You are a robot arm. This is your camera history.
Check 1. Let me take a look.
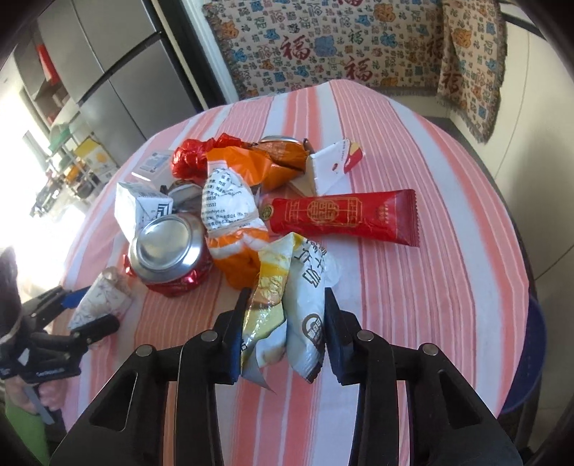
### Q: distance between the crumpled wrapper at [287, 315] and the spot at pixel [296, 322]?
6 mm

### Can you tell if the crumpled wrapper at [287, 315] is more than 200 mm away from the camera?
No

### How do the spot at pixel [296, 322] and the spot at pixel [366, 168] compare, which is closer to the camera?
The spot at pixel [296, 322]

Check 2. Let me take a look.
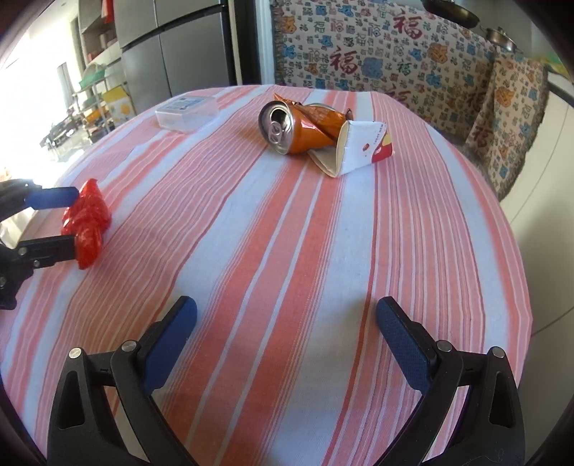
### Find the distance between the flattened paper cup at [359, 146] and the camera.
150 mm

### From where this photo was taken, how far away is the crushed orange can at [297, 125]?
164 mm

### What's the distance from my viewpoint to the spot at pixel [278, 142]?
185 mm

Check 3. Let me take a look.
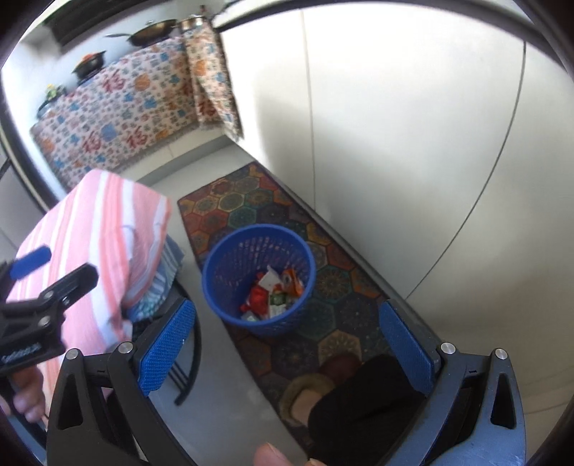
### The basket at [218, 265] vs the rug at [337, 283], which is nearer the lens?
The basket

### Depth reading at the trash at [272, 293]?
600 mm

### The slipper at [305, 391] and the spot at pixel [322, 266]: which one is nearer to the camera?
The slipper at [305, 391]

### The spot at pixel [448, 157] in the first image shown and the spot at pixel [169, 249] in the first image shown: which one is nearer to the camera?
The spot at pixel [169, 249] in the first image shown

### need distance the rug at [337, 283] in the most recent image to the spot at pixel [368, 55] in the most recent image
611 mm

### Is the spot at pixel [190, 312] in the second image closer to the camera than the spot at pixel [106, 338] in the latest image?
Yes

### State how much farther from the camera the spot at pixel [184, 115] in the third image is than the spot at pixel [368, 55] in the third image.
731 mm

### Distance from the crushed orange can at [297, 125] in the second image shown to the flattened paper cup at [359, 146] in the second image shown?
52 mm

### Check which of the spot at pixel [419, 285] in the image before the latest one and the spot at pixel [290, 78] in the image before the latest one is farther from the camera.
The spot at pixel [290, 78] in the image before the latest one

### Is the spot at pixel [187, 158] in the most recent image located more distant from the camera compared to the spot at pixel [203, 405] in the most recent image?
Yes

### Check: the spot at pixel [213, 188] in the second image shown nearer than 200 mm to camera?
Yes

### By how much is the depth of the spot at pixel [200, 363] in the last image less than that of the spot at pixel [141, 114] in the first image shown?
329 mm

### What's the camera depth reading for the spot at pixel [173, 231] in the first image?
155 mm

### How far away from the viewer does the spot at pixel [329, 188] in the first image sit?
187 mm

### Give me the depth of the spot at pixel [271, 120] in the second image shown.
177 mm

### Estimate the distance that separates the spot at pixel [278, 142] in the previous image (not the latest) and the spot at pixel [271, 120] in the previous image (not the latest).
22 mm

